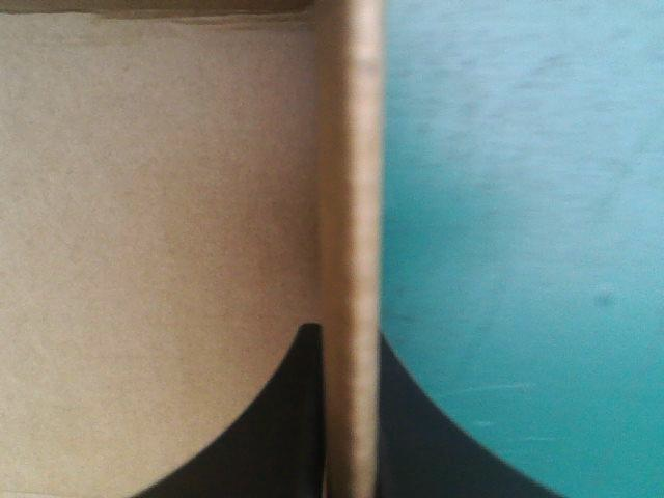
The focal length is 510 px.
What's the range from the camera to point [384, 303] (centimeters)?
Roughly 16.2 centimeters
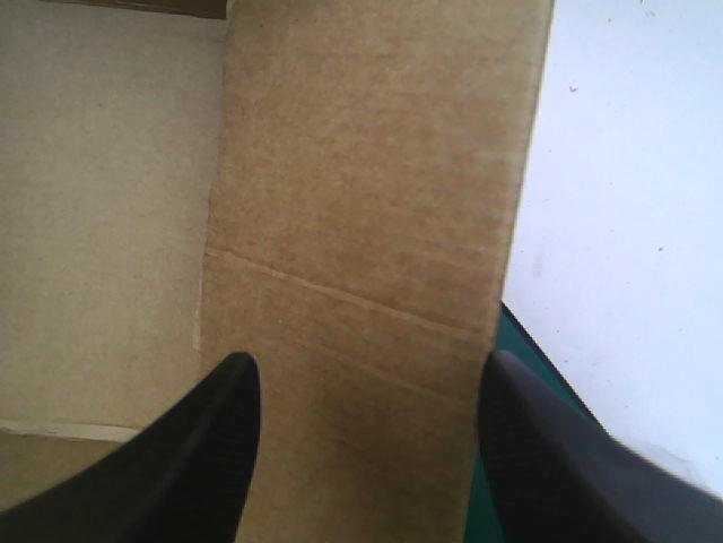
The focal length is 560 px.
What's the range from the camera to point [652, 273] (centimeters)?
Roughly 24.2 centimeters
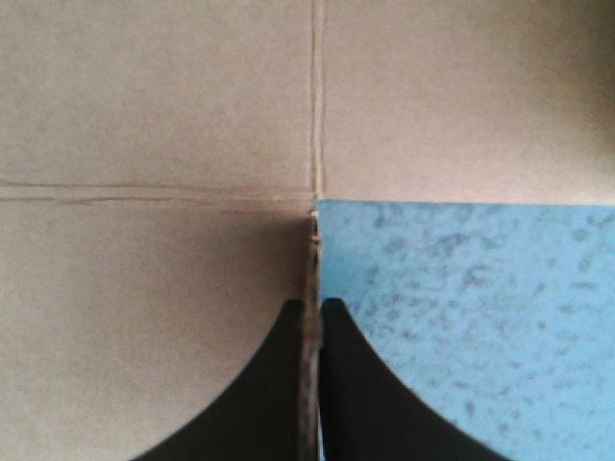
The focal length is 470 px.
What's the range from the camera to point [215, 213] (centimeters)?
Roughly 14.3 centimeters
